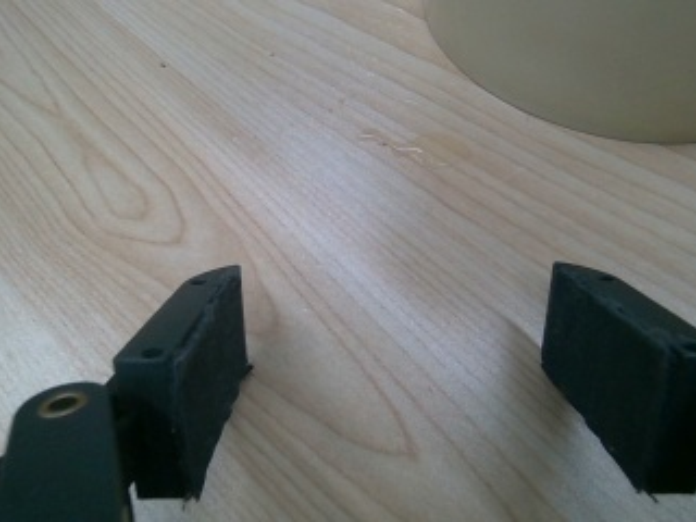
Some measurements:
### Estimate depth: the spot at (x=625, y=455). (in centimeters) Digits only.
6.8

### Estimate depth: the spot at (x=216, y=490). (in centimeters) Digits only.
9.3

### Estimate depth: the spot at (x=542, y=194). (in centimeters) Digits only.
12.8

